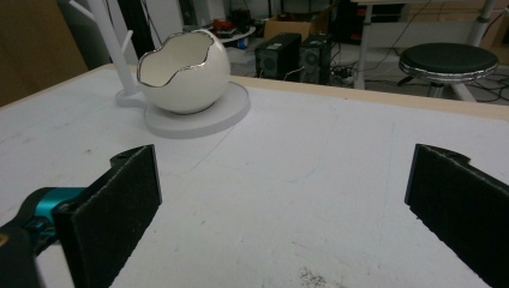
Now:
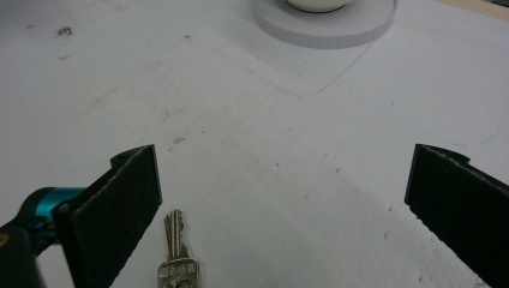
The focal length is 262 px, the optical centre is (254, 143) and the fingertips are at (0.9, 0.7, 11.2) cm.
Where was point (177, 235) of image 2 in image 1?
out of view
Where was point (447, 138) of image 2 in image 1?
[284, 179]
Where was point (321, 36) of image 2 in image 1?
[194, 129]
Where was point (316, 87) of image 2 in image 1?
[190, 165]
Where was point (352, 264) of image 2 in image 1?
out of view
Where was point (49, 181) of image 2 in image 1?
out of view
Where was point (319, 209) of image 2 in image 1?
[186, 256]
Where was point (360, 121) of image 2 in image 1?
[222, 182]
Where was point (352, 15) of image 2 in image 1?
[217, 109]
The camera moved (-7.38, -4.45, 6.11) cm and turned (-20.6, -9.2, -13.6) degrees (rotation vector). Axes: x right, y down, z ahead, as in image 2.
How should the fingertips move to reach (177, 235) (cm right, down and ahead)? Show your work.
In image 1: out of view, so can't triangulate
Depth ≈ 16.5 cm
Right of the camera = (x - centre x) * depth / focal length = (177 - 254) * 16.5 / 262 = -4.8 cm
Down from the camera = (y - centre y) * depth / focal length = (235 - 143) * 16.5 / 262 = 5.8 cm
Offset = (right, down, depth) - fingertips = (-4.8, 5.8, 16.5) - (0.9, 0.7, 11.2) = (-5.7, 5.1, 5.3) cm
Would closing now pinch that exact spot? no
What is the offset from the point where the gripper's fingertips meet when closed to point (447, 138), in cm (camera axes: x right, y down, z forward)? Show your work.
In image 1: (284, 179)
Lens distortion: small
Without the rotation = (284, 179) rotated by (20.6, 9.2, 13.6) degrees = (330, 96)
Disparity in x = 330 - 447 = -117 px
Pixels from centre = 330 - 254 = 76 px
Depth = (focal length * move right - pixels from centre * move ahead) / disparity = (262 * (-7.38) - 76 * 6.11) / (-117) = (-1933.56 - 464.36) / (-117) = -2397.92 / (-117) = 20.5 cm
Right of the camera ≈ 15.3 cm
Down from the camera ≈ -0.4 cm
Offset = (right, down, depth) - fingertips = (15.3, -0.4, 20.5) - (0.9, 0.7, 11.2) = (14.4, -1.1, 9.3) cm
Would closing now pinch that exact spot? no
